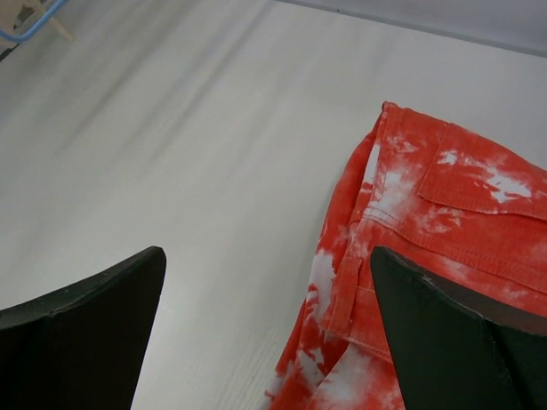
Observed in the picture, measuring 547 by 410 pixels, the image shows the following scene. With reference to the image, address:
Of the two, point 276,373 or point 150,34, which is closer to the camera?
point 276,373

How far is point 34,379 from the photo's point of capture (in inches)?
2.68

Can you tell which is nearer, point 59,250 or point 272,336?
point 272,336

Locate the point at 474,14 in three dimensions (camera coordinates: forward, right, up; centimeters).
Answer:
(54.0, 31.5, 29.8)

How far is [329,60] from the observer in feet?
1.849

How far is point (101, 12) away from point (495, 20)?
0.732 meters

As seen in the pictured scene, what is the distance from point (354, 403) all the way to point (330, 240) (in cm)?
12.7

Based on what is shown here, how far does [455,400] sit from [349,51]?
0.575 meters

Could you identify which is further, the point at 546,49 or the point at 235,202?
the point at 546,49

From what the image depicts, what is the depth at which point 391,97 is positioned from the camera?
1.674ft

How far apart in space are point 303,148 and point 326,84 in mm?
127

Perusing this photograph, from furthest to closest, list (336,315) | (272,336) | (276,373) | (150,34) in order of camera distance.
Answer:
(150,34) > (272,336) > (276,373) > (336,315)

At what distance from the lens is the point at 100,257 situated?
18.03 inches

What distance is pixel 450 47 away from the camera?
0.540 meters

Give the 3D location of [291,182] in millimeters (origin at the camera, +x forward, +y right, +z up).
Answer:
(469, 24, 30)

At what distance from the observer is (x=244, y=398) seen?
0.359 metres

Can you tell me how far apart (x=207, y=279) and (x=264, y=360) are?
116 millimetres

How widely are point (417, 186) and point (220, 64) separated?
441 mm

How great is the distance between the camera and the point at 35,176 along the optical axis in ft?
1.766

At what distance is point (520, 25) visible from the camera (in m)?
0.521

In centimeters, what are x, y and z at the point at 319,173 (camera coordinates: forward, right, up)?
(46.8, 6.2, 4.2)

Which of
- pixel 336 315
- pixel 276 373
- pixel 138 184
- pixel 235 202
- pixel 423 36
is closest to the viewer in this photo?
pixel 336 315

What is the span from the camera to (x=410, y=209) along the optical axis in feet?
0.891
